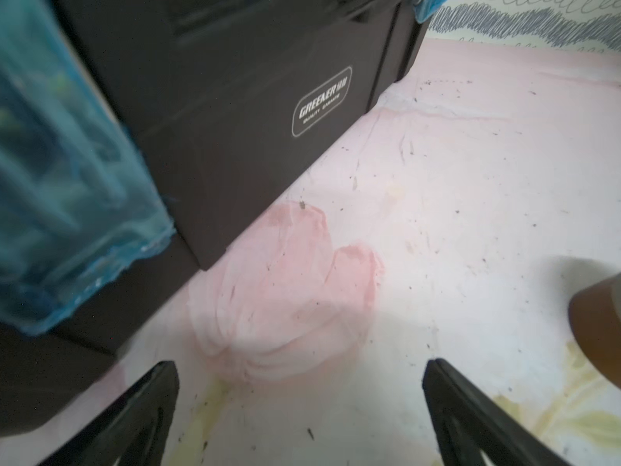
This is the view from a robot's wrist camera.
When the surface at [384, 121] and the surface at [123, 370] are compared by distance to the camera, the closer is the surface at [123, 370].
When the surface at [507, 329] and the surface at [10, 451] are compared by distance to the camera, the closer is the surface at [10, 451].
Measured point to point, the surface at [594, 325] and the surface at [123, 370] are 23.1 cm apart.
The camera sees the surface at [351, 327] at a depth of 14.1 cm.
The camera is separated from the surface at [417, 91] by 26.6 cm.
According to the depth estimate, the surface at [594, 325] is 13.6 cm from the camera.
